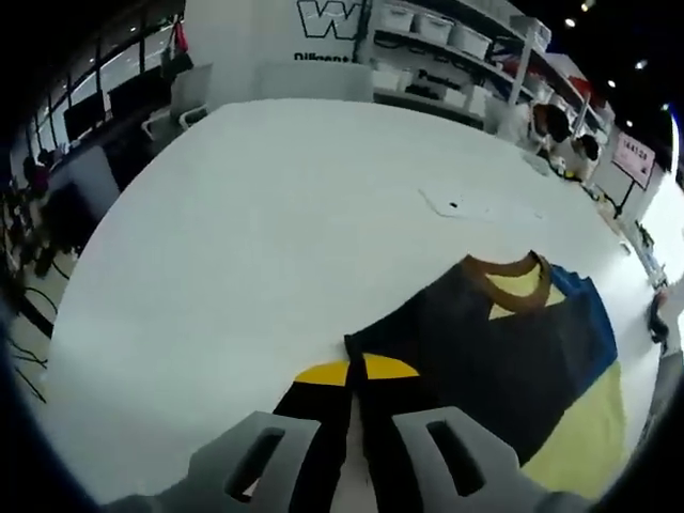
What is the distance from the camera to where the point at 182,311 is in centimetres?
12.8

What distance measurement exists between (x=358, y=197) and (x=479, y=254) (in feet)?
0.46

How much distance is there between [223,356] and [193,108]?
187.3 centimetres

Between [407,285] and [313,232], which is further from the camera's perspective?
[313,232]

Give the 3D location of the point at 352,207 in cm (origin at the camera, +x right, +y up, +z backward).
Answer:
(0.5, 4.8, -22.2)

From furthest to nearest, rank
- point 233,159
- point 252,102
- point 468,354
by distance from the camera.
1. point 252,102
2. point 233,159
3. point 468,354

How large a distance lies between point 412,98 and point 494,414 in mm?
1973

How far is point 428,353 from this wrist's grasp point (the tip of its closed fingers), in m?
0.05

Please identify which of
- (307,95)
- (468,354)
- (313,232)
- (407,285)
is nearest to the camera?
(468,354)

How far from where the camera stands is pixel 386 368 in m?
0.09

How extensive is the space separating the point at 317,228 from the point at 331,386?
5.60 inches

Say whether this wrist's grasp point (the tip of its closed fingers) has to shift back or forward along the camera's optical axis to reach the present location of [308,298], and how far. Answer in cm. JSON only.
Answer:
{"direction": "forward", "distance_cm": 2.7}

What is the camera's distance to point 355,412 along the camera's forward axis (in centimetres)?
10.3

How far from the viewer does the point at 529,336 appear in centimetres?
13.8

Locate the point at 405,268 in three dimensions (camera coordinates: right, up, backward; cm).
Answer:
(4.7, -1.0, -17.9)

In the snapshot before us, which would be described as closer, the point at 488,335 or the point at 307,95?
the point at 488,335

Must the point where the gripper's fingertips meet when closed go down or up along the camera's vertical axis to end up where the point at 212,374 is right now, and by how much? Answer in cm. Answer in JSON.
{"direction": "down", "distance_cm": 2.1}

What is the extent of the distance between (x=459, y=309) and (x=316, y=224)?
0.452 ft

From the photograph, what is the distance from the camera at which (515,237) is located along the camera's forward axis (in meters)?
0.23

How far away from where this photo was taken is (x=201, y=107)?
3.468ft

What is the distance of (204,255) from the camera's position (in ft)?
0.53

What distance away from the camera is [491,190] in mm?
310

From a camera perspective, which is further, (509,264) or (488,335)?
(509,264)

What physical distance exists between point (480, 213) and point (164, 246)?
360mm

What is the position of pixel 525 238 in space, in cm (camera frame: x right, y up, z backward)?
(24.0, 2.4, -23.7)

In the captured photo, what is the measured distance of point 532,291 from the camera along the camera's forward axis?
0.565 ft

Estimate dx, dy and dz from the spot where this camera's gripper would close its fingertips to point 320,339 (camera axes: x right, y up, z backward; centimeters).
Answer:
(-1.4, -0.1, -0.9)
